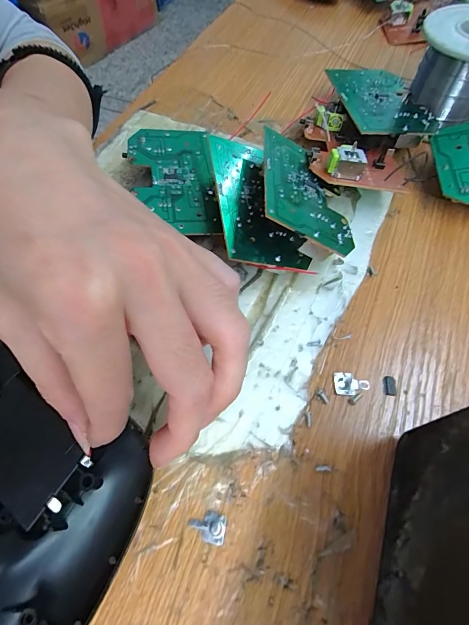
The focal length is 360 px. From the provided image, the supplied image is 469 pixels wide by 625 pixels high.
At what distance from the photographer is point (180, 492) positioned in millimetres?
161

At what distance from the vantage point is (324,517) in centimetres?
15.8

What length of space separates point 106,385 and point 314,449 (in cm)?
9.9

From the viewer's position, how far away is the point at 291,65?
28.2 cm

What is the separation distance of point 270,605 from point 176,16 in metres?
2.152

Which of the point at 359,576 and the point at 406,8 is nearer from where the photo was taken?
the point at 359,576

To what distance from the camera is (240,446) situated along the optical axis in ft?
0.548

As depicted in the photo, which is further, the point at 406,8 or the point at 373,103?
the point at 406,8

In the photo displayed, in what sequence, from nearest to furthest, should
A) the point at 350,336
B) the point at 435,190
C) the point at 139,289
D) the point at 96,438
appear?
the point at 139,289 < the point at 96,438 < the point at 350,336 < the point at 435,190

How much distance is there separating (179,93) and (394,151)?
177 millimetres

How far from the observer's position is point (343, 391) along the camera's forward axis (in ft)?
0.582

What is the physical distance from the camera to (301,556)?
0.504ft

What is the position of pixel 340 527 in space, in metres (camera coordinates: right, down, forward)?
(0.042, 0.083, 0.157)

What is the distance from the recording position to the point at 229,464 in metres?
0.165

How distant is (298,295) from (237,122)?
156 mm

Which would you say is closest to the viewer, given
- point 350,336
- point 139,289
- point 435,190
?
point 139,289

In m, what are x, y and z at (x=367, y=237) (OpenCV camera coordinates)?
(0.079, -0.047, 0.211)

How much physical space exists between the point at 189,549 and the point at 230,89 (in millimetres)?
303

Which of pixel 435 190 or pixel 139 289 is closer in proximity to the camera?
pixel 139 289

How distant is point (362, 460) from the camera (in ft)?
0.548

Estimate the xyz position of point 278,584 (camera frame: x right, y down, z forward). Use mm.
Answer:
(16, 99, 150)

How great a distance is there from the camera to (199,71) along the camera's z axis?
0.929 ft

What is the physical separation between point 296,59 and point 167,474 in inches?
12.71
